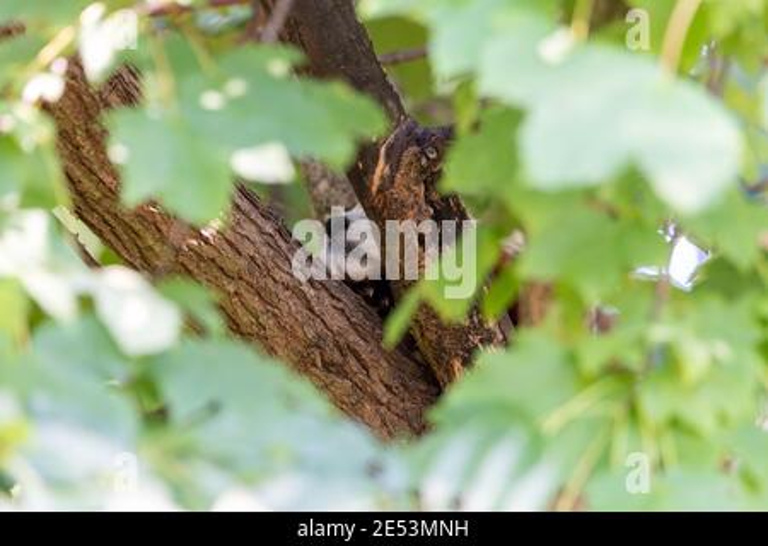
* **the tree fork z distance from camera (metres):** 2.69
